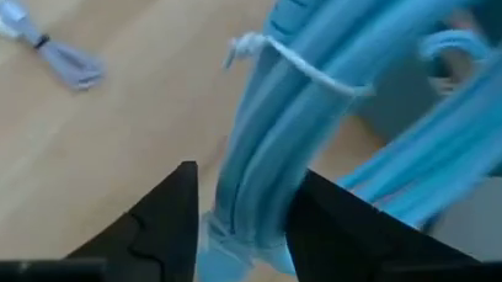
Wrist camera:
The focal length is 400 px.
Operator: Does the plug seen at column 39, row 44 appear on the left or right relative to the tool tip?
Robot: Left for the plug seen at column 39, row 44.
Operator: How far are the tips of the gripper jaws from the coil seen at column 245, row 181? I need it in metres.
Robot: Estimated at 0.018 metres.
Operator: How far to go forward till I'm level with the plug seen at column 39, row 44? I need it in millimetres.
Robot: 242 millimetres along the approach axis.
